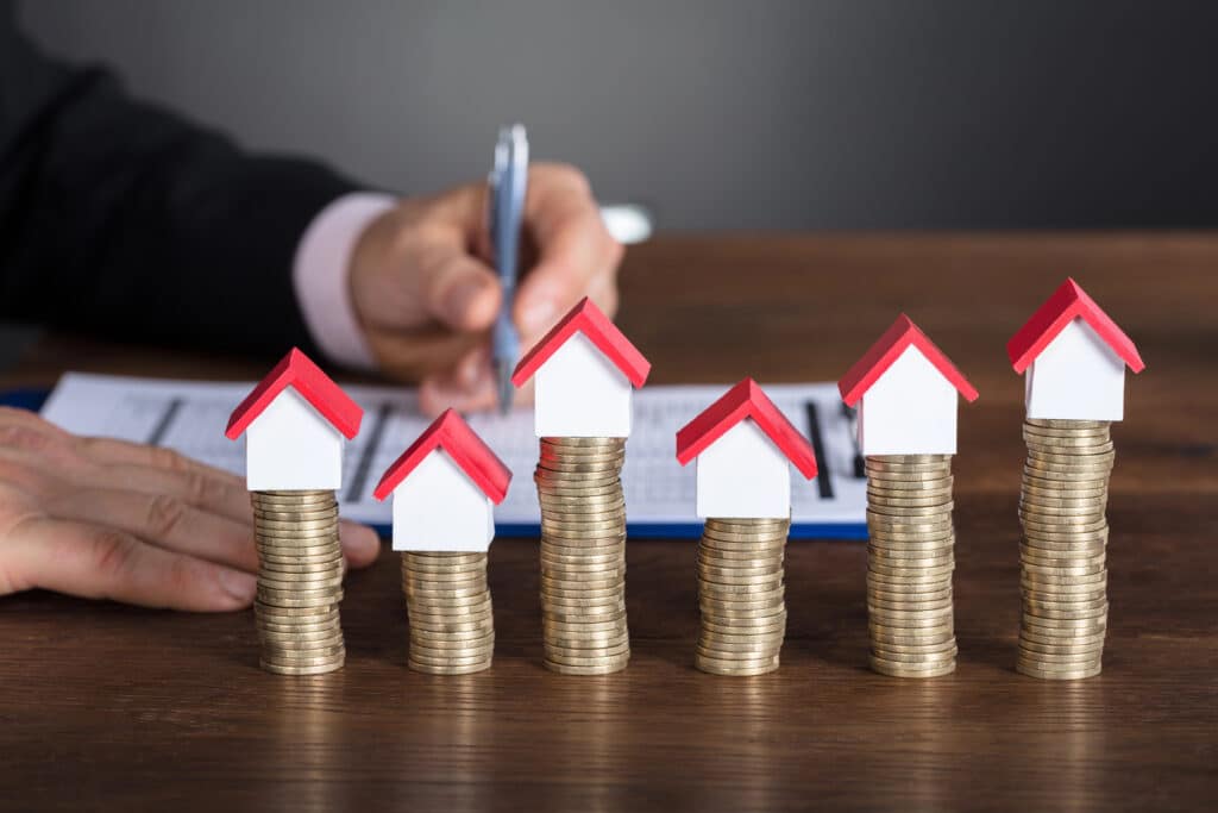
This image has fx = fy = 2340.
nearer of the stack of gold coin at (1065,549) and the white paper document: stack of gold coin
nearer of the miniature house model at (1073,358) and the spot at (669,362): miniature house model at (1073,358)
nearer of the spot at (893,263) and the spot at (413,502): spot at (413,502)
